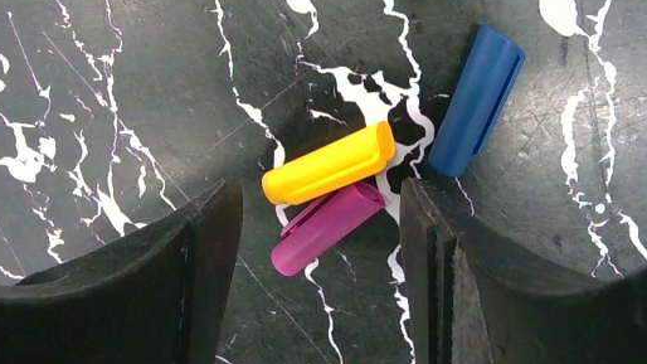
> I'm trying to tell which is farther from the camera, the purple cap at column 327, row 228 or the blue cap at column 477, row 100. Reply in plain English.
Of the purple cap at column 327, row 228 and the blue cap at column 477, row 100, the camera is farther from the purple cap.
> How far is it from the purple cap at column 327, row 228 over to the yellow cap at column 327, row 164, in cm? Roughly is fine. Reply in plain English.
The 3D distance between the purple cap at column 327, row 228 and the yellow cap at column 327, row 164 comes to 2 centimetres.
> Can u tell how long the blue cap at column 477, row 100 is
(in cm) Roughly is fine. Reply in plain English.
The maximum extent of the blue cap at column 477, row 100 is roughly 4 centimetres.
